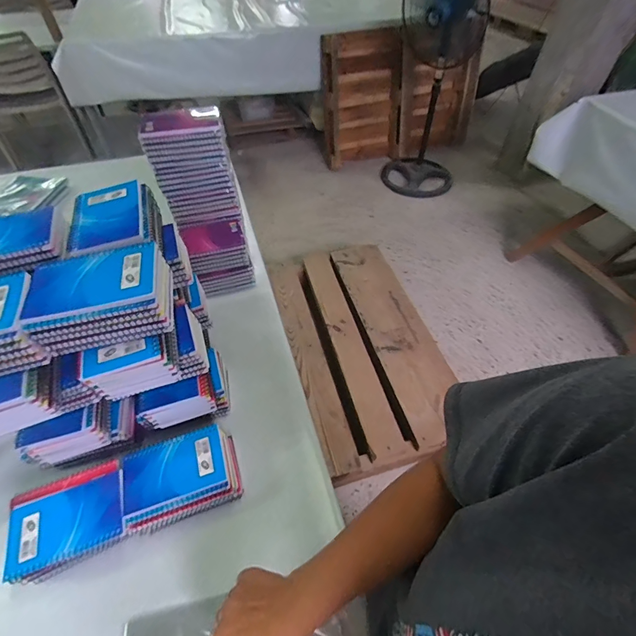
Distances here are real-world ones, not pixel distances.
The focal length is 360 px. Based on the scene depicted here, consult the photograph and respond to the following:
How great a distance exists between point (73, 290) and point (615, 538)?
1.528ft

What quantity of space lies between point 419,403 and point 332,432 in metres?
0.326

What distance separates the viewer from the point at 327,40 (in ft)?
6.935

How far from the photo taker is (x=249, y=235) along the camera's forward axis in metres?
0.847

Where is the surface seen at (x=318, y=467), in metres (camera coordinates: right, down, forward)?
(0.001, 0.225, 0.537)

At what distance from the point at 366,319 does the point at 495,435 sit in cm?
124.1

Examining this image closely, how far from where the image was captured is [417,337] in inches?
56.48

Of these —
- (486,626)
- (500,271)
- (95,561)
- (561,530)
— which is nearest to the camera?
(561,530)

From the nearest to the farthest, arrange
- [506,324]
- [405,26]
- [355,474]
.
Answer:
[355,474]
[506,324]
[405,26]

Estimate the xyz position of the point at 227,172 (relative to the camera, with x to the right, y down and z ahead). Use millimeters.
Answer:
(-167, -270, 663)

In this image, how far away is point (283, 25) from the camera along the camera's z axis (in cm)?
208.7

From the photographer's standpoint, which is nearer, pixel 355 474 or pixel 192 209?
pixel 192 209

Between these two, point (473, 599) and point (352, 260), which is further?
point (352, 260)

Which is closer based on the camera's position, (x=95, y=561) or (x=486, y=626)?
(x=486, y=626)

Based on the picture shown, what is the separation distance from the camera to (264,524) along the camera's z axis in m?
0.495

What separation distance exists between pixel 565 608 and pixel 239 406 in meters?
0.481

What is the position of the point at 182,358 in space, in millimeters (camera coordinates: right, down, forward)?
(-174, 51, 458)

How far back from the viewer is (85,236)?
17.02 inches

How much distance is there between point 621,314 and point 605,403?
1.733 metres

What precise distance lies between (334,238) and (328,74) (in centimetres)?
109.0

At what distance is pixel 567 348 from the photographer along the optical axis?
1.570m

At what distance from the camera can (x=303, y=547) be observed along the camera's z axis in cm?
47.8

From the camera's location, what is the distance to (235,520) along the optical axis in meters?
0.500
